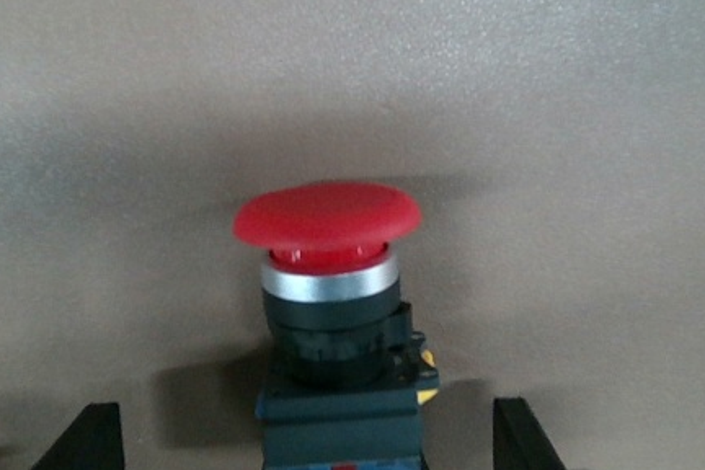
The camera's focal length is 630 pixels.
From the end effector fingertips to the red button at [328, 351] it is 0.045 m.
